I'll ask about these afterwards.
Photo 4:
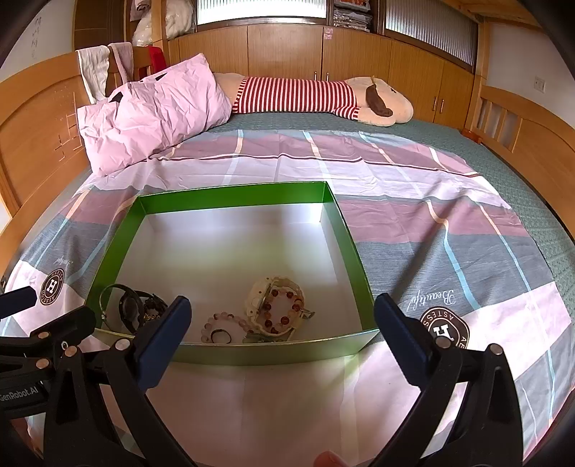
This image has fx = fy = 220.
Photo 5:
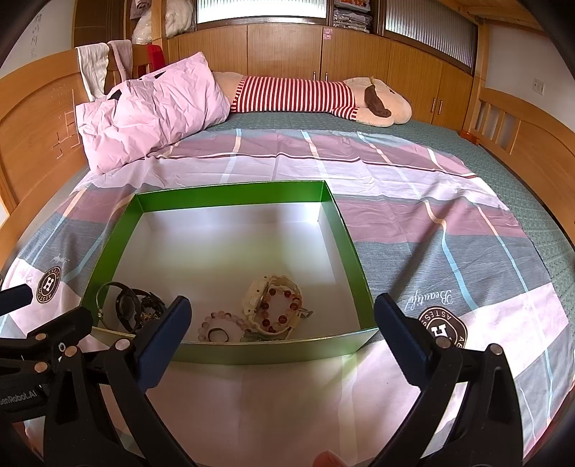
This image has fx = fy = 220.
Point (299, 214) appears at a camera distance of 323 millimetres.
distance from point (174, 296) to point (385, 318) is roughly 236 millimetres
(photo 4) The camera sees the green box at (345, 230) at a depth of 226 millimetres.
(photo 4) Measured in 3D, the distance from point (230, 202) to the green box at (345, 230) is 159 millimetres.
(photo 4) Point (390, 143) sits 610 millimetres from the camera.
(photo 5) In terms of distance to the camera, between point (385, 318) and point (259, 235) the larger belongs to point (259, 235).
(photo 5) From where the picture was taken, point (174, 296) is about 238 millimetres away.
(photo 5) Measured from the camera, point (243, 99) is 804 millimetres away.
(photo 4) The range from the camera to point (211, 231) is 320 millimetres.
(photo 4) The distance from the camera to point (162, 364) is 66 millimetres.
